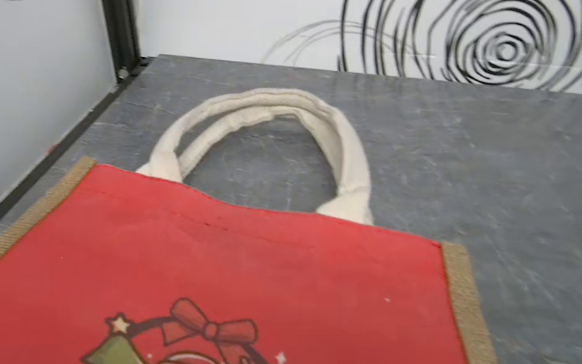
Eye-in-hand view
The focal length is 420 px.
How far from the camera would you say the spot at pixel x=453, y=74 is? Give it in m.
Depth: 0.505 metres.
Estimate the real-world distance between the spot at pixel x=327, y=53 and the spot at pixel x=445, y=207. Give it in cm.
The distance is about 25.0 centimetres.
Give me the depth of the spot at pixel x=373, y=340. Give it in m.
0.217 metres from the camera.
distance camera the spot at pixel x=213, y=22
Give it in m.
Roughly 0.505 metres.
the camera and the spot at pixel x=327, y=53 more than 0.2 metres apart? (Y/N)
Y
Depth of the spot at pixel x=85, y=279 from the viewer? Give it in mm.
Close to 206 millimetres.
